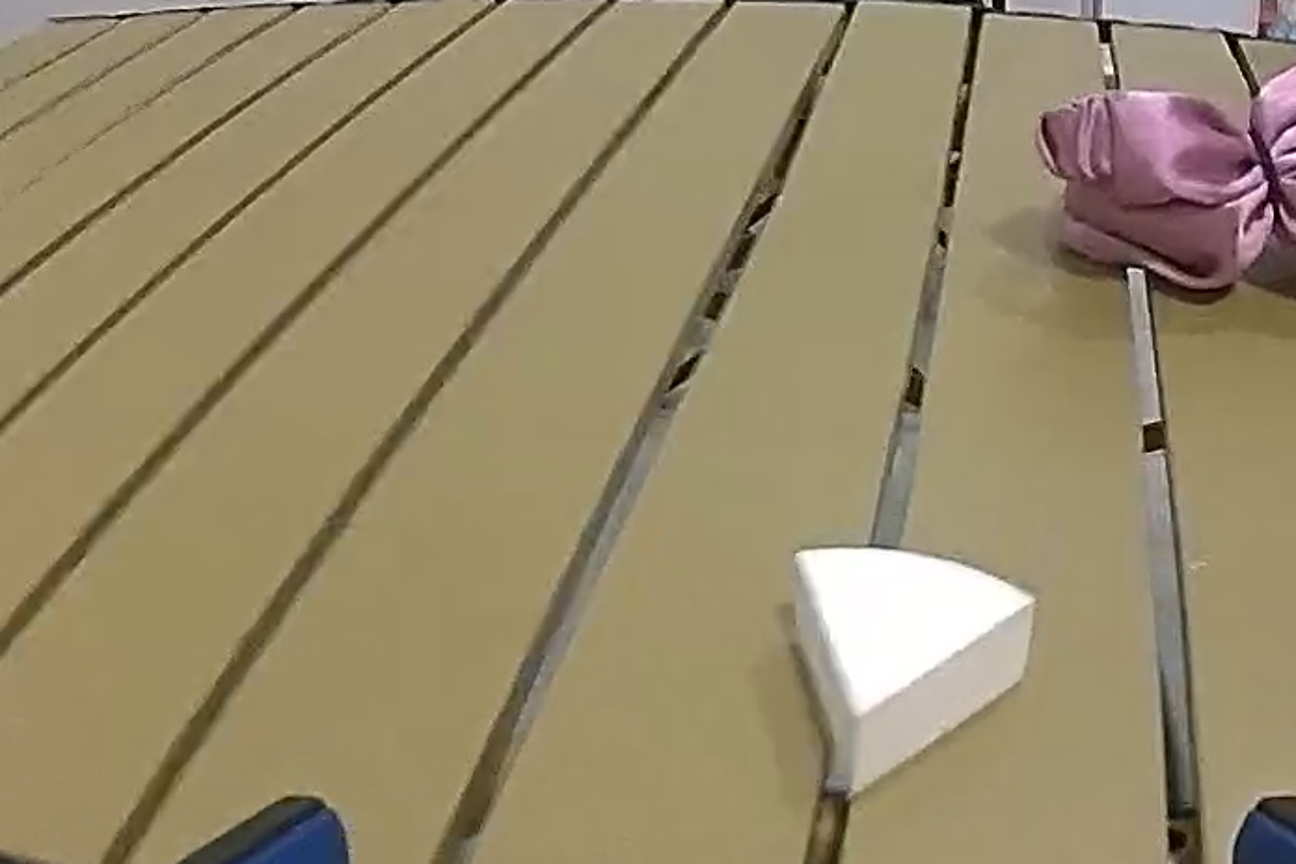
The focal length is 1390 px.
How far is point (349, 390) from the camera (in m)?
0.345
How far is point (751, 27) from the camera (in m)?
0.611
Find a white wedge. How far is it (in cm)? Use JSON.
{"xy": [909, 656], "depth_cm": 23.0}
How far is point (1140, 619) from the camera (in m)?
0.268
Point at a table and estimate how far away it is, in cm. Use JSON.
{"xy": [151, 419], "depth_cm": 33.4}
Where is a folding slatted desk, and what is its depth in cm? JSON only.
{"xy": [244, 419], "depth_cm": 33.2}
